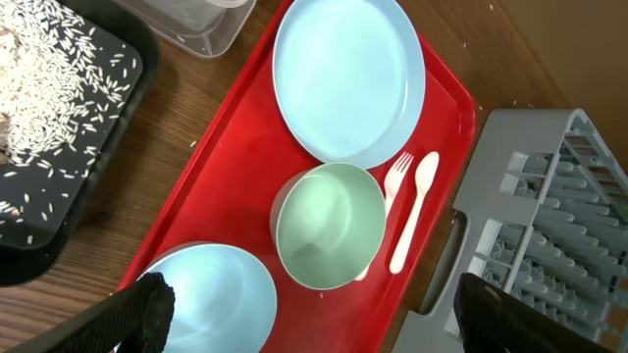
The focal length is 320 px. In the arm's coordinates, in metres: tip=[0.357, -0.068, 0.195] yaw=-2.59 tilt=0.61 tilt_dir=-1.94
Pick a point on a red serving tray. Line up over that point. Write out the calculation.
Red serving tray: pixel (249, 156)
Spot straight below the gripper: (196, 193)
Gap right in the picture ~ 0.048 m
Gap up in the picture ~ 0.032 m
Picture right, in the arm's axes = (cos(yaw), sin(yaw)) = (cos(-2.59), sin(-2.59)) = (-0.852, -0.524)
Picture up, in the arm's axes = (-sin(yaw), cos(yaw)) = (0.524, -0.852)
Move = gap right * picture right + gap up * picture up = 0.048 * (-0.852, -0.524) + 0.032 * (0.524, -0.852) = (-0.024, -0.052) m
New position = tip + move = (0.357, -0.068) + (-0.024, -0.052) = (0.333, -0.120) m
Distance to move = sqrt((-0.024)**2 + (-0.052)**2) = 0.057 m
Lined up already (within 0.02 m)? 0.057 >= 0.02, so no
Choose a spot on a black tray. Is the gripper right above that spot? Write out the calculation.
Black tray: pixel (25, 263)
Spot straight below the gripper: (196, 193)
Gap right in the picture ~ -0.114 m
Gap up in the picture ~ -0.038 m
Picture right, in the arm's axes = (cos(yaw), sin(yaw)) = (cos(-2.59), sin(-2.59)) = (-0.852, -0.524)
Picture up, in the arm's axes = (-sin(yaw), cos(yaw)) = (0.524, -0.852)
Move = gap right * picture right + gap up * picture up = -0.114 * (-0.852, -0.524) + (-0.038) * (0.524, -0.852) = (0.077, 0.092) m
New position = tip + move = (0.357, -0.068) + (0.077, 0.092) = (0.434, 0.024) m
Distance to move = sqrt(0.077**2 + 0.092**2) = 0.120 m
Lined up (within 0.02 m)? 0.120 >= 0.02, so no
